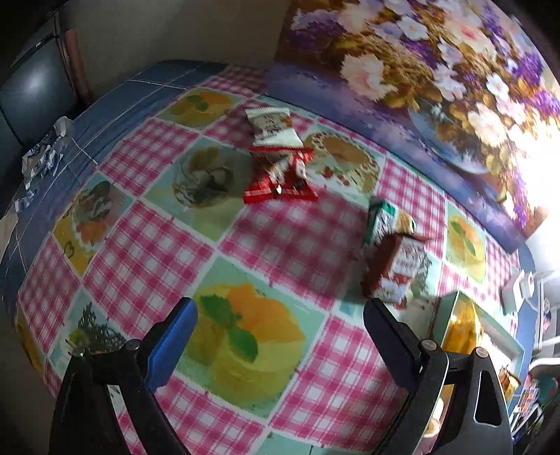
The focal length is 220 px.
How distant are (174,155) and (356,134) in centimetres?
27.3

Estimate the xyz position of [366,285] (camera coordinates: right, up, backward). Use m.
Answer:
(0.082, -0.054, -0.186)

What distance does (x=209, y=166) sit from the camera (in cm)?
24.5

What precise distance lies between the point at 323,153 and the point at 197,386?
30.6cm

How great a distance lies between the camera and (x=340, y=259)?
0.686 feet

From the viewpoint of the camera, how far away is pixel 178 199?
0.723 feet

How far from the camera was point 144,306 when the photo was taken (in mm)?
165

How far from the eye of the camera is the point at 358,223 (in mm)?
231

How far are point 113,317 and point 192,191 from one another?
16.2 centimetres

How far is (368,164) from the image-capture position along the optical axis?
0.910 feet

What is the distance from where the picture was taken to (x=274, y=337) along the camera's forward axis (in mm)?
169

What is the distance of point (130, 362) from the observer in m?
0.051

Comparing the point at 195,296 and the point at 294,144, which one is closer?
the point at 195,296

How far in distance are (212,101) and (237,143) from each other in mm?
131

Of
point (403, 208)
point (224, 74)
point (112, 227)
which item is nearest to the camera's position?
point (112, 227)

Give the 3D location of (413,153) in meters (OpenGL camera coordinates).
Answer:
(0.211, 0.121, -0.279)

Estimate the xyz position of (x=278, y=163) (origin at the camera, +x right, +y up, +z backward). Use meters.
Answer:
(-0.001, 0.061, -0.200)

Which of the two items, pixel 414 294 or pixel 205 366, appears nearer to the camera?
pixel 205 366

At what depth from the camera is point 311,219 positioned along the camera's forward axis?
226 mm

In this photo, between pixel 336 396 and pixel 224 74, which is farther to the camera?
pixel 224 74

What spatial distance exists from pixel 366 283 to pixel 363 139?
0.762 ft

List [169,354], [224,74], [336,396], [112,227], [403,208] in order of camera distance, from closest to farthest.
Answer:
[169,354], [336,396], [112,227], [403,208], [224,74]

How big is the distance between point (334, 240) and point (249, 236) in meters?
0.087
